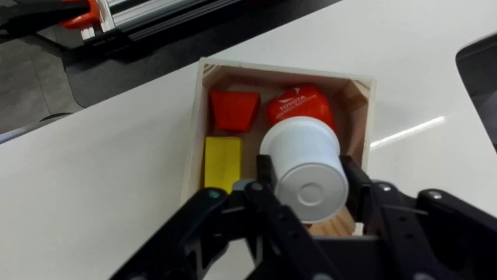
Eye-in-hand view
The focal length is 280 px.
Using a camera-centered coordinate system with x right, y down, z forward, where is the small white cup, in centimeters? (2.7, 0.2, 14.9)
